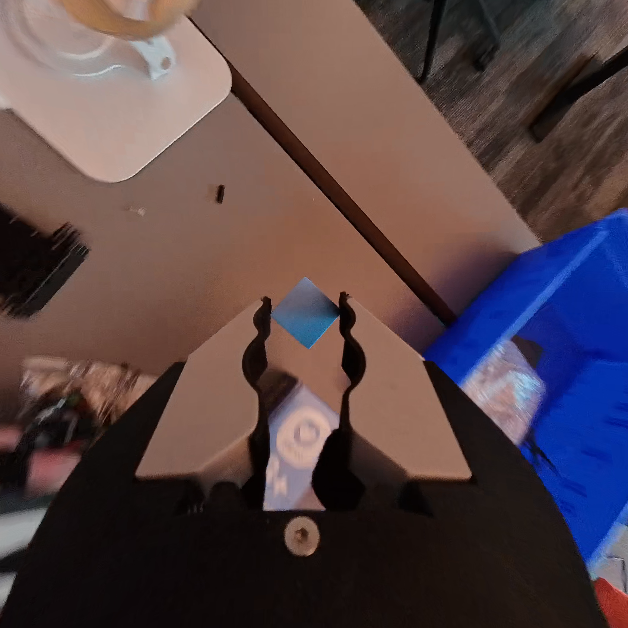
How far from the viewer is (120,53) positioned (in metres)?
0.265

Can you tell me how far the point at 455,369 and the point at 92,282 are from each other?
321 millimetres

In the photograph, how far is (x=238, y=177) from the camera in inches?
11.65

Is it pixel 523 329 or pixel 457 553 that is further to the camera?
pixel 523 329

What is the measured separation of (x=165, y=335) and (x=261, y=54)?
291 millimetres

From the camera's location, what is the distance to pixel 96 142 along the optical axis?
26.0 centimetres

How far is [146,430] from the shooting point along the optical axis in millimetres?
69

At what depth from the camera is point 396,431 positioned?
2.79 inches

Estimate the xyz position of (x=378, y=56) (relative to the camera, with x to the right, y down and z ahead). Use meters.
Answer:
(0.070, -0.280, 0.347)

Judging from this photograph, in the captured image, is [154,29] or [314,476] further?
[314,476]

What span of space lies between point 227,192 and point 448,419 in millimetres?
285

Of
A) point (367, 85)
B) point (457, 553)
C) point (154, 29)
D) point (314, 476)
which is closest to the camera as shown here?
point (457, 553)

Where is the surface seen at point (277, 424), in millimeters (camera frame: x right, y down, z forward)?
(-30, 90, 235)

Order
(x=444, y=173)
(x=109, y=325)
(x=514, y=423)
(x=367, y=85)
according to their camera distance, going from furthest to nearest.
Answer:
(x=444, y=173) > (x=367, y=85) > (x=514, y=423) > (x=109, y=325)

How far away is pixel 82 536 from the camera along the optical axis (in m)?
0.049

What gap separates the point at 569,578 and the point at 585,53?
229.7 cm

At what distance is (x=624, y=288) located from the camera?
0.329 metres

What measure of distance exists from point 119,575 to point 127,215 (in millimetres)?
290

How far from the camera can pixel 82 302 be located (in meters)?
0.251

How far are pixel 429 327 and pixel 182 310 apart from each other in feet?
0.864

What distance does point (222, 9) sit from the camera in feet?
0.990

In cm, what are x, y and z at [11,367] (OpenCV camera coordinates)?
(-24.5, 4.5, 23.3)
